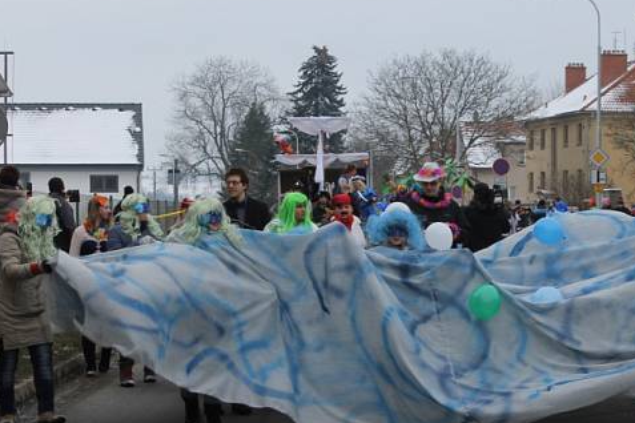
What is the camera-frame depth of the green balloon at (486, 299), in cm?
1035.2
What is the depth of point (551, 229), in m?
12.258
